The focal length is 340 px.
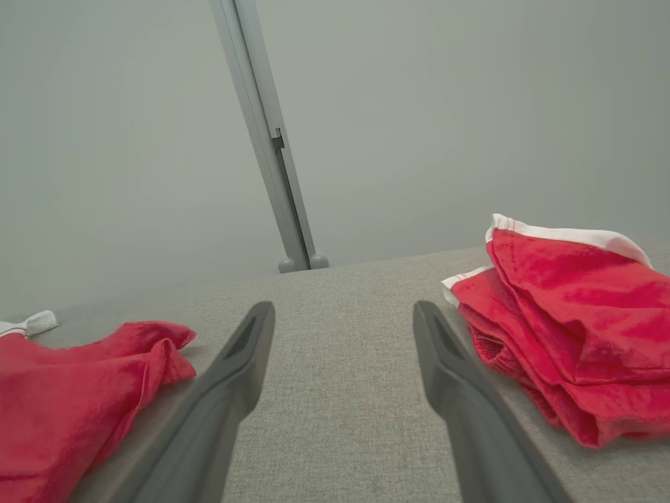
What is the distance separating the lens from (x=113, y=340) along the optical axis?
0.858 ft

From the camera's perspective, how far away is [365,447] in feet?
0.600

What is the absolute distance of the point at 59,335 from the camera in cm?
38.1

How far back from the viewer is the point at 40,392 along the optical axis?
19.6 cm

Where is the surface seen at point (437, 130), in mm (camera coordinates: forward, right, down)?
(621, 181, -212)

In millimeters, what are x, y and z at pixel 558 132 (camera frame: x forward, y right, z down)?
(605, 390, -207)

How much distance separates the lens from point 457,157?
25.10 inches

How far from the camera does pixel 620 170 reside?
0.621 m

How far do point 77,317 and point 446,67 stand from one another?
653 millimetres

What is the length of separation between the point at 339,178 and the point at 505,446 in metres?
0.639

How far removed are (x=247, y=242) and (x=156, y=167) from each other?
0.224 m

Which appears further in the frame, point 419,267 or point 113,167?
point 113,167

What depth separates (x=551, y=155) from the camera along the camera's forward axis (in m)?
0.621

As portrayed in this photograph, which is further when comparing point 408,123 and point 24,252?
point 24,252

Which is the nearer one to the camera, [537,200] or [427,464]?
[427,464]

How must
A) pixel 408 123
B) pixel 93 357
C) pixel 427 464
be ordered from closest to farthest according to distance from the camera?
pixel 427 464 → pixel 93 357 → pixel 408 123

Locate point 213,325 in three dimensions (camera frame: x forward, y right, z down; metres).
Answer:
(0.329, -0.118, 0.072)

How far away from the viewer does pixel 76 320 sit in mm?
417

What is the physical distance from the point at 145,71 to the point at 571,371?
73.7 centimetres

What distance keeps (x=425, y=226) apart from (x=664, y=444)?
0.564 meters

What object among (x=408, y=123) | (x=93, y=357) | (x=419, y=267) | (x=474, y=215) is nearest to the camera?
(x=93, y=357)

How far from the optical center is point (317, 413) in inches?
8.25

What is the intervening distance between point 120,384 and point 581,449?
10.28 inches
